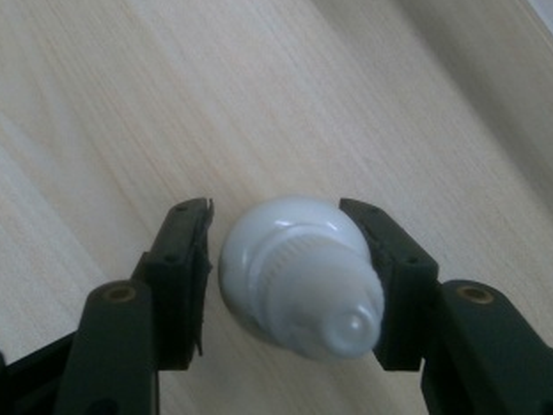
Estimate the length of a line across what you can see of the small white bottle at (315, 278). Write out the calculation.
Actual size ≈ 3.2 cm
Opposite edges: (220, 278), (376, 278)
Size in the image = 376 - 220 = 156 px
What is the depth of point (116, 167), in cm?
12.4
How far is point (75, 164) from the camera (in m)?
0.124
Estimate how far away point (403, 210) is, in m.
0.125
